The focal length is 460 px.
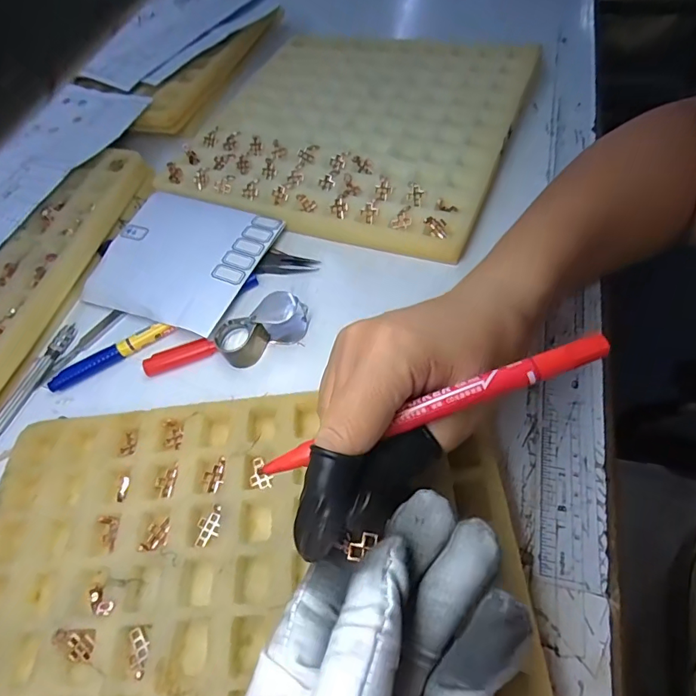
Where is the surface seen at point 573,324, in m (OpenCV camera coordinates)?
(0.134, -0.014, 0.273)

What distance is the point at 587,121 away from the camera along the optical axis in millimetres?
375

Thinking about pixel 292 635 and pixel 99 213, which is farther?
pixel 99 213

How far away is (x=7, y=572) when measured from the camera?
22.3 centimetres

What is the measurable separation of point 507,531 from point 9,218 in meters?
0.388

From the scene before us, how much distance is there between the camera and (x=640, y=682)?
1.103 feet

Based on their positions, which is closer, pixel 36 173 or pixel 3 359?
pixel 3 359

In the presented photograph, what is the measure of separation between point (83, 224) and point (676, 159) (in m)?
0.390

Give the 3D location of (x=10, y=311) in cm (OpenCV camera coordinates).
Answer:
(-22.1, -2.4, 30.1)

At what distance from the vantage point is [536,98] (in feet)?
1.323

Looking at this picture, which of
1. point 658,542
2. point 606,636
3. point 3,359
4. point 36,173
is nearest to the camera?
point 606,636

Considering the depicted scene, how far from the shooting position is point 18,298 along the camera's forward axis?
1.007ft

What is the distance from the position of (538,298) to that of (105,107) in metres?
0.408

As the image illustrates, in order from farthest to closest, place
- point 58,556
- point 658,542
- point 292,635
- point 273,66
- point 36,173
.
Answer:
1. point 273,66
2. point 658,542
3. point 36,173
4. point 58,556
5. point 292,635

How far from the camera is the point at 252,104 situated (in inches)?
17.34

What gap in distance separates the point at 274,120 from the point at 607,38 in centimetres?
101.1

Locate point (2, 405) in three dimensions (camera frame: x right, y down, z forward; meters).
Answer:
(-0.212, 0.035, 0.283)

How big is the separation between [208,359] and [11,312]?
13.6 cm

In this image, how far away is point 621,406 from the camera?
52.9 cm

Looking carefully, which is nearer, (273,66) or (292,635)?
(292,635)

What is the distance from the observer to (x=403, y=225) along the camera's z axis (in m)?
0.317

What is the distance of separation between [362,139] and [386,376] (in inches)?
11.24

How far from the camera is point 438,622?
0.152m
